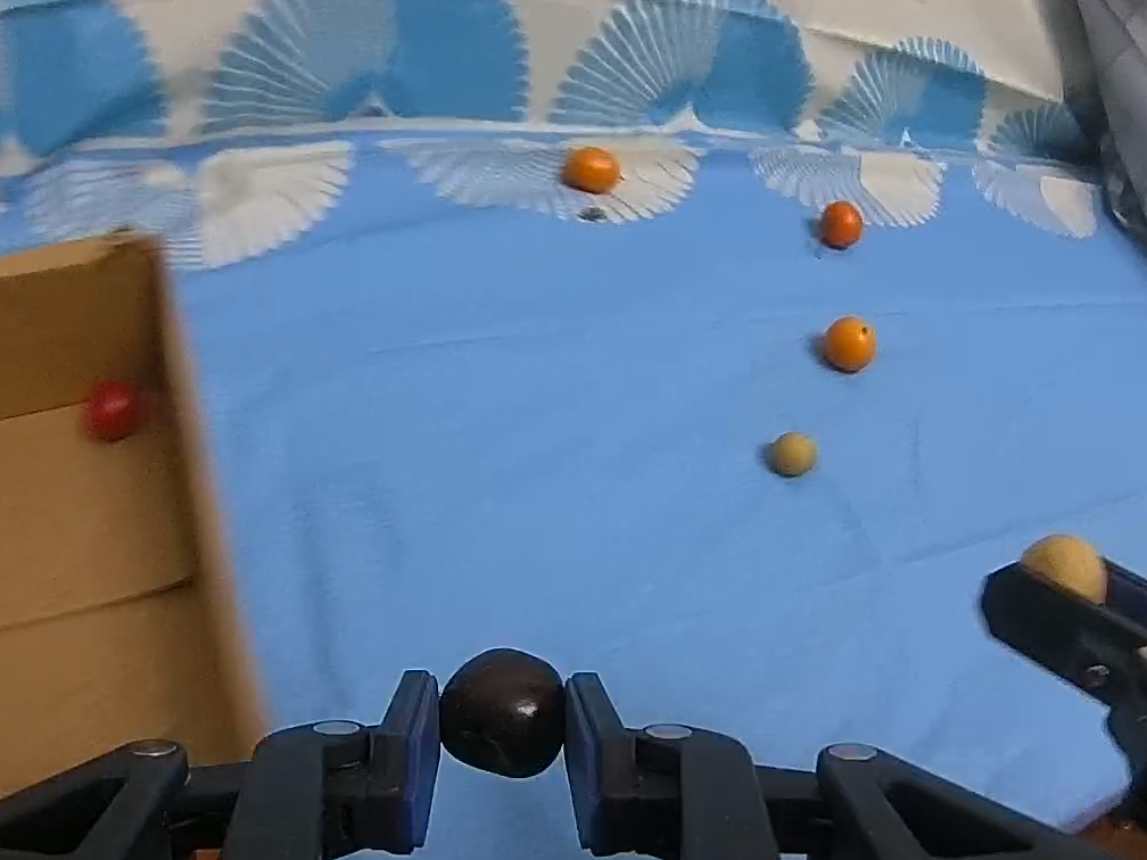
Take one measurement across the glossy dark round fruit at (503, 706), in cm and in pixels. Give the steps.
True size ≈ 2.3 cm
Edge pixels: (501, 776), (505, 648)
Apparent size = sqrt((505 - 501)^2 + (776 - 648)^2) = 128 px
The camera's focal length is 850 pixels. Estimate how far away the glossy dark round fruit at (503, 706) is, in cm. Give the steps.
Depth = focal length * true size / apparent size = 850 * 2.3 / 128 = 15.3 cm
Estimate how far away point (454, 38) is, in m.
0.62
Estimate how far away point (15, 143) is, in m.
0.54
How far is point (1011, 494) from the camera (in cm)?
51.7
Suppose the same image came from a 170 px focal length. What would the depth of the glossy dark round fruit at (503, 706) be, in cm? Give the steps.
Depth = focal length * true size / apparent size = 170 * 2.3 / 128 = 3.1 cm
